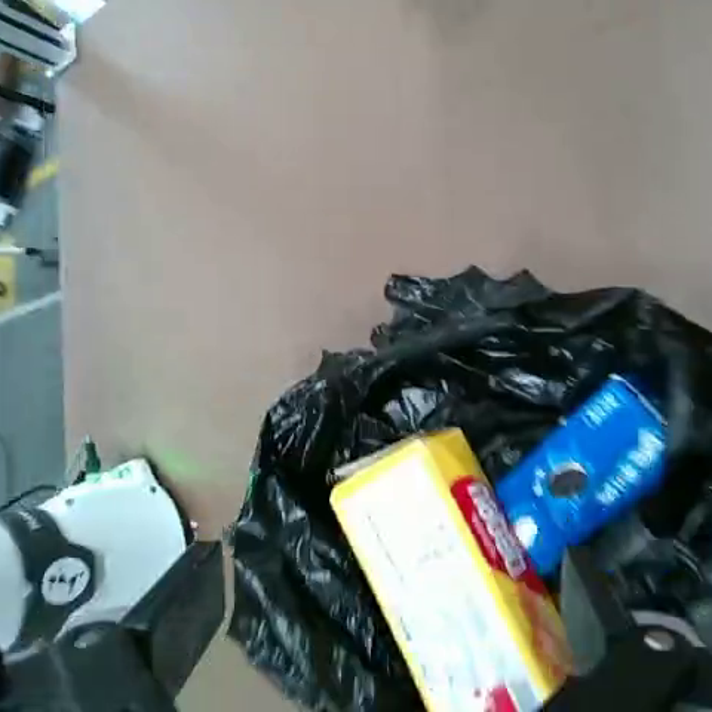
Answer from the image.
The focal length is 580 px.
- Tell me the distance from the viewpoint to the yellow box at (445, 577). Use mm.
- 321 millimeters or so.
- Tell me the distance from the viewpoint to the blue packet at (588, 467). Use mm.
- 307 millimeters or so.
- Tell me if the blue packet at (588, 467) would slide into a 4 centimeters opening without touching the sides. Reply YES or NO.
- NO
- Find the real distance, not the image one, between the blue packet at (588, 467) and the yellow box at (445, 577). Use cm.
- They're about 10.0 centimeters apart.
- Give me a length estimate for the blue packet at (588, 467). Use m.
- 0.106 meters, roughly.
